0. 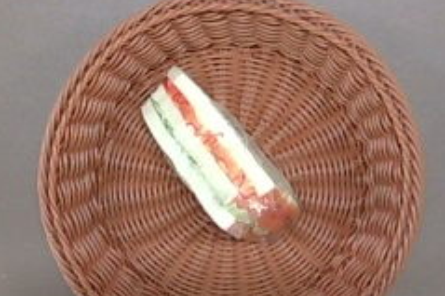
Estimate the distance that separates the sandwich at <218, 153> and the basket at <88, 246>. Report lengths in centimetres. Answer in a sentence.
I get 15.0cm.

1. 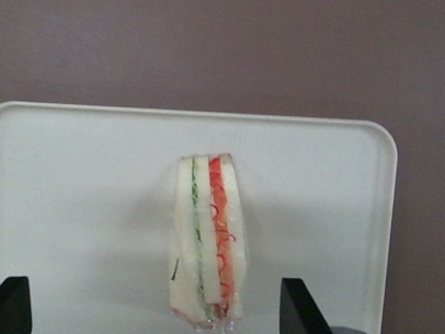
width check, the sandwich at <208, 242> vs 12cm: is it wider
no

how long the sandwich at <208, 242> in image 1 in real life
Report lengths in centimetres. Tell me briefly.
About 14.6cm, I think.

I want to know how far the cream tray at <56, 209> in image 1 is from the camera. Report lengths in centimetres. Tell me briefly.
Roughly 38.5cm.

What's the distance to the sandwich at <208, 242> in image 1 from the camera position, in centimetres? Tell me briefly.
33.1cm, roughly.

